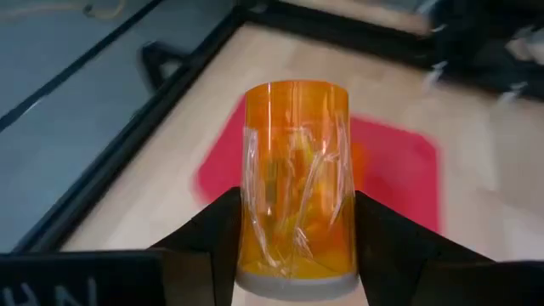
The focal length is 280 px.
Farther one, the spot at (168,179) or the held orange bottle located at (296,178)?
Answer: the spot at (168,179)
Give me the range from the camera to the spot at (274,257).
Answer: 83 mm
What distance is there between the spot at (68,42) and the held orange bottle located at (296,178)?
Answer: 2124 mm
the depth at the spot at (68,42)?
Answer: 1652 mm
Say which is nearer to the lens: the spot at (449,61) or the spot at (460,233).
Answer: the spot at (460,233)
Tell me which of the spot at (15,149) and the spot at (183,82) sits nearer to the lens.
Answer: the spot at (183,82)
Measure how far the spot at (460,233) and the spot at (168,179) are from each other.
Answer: 293 mm
